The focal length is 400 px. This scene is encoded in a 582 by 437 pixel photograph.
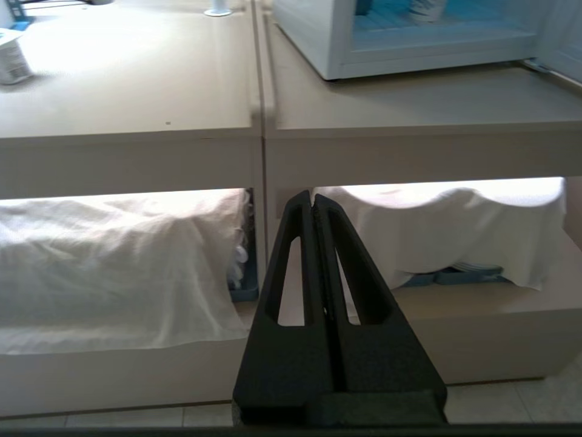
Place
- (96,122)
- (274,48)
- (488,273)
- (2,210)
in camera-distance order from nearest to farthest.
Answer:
(96,122), (274,48), (2,210), (488,273)

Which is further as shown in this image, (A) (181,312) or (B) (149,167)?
(A) (181,312)

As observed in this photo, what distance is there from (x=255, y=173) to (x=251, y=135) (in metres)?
0.069

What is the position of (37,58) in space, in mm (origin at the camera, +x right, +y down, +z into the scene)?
(-430, -271, 656)

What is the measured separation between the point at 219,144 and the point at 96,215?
438 mm

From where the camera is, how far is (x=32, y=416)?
3.469 ft

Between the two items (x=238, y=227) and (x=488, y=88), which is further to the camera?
(x=238, y=227)

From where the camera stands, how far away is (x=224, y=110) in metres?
0.530

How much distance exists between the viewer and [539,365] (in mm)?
1123

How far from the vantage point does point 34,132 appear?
0.482m

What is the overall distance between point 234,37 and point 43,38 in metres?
0.359

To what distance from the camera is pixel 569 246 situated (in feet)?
3.441

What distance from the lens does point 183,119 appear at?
51.2 cm

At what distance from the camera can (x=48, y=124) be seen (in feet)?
1.633

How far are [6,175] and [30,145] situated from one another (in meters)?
0.066

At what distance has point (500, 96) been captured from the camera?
23.15 inches

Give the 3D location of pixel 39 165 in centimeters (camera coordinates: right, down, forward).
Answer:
(-32.9, -6.9, 50.4)

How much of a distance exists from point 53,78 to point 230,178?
32.3 centimetres

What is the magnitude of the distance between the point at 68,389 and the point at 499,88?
3.711ft

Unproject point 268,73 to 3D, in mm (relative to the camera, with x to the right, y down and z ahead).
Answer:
(-33, -207, 566)

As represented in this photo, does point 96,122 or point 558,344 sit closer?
point 96,122

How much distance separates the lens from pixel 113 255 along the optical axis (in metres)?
0.783

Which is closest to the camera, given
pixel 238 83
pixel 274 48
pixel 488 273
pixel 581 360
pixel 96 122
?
pixel 96 122
